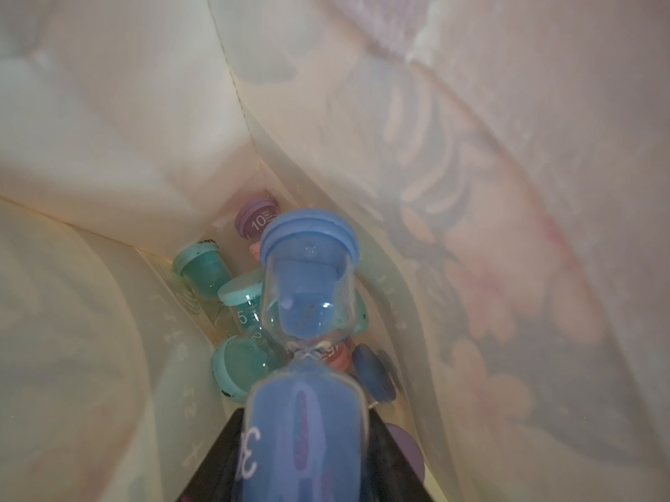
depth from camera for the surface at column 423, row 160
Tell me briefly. The z-distance from the camera to the surface at column 423, row 160 is 7.6 centimetres.
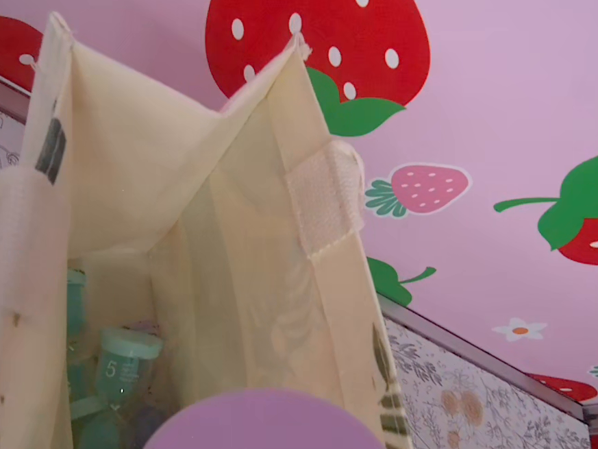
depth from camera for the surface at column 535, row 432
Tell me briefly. The z-distance from the camera to the surface at column 535, row 432 is 61.1 centimetres.
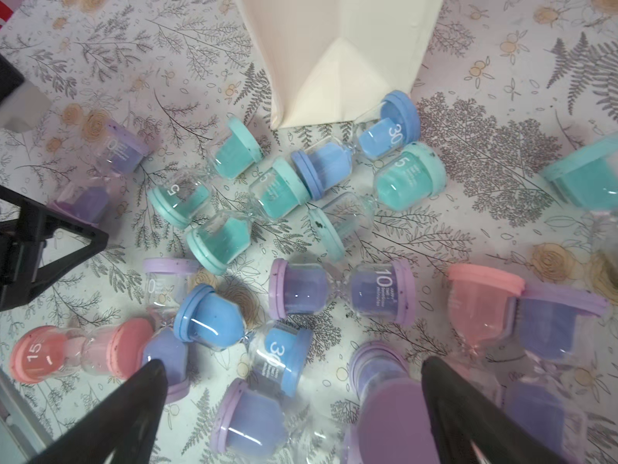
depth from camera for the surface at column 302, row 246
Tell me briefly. The z-distance from the camera to the surface at column 302, row 246 is 23.5 centimetres.
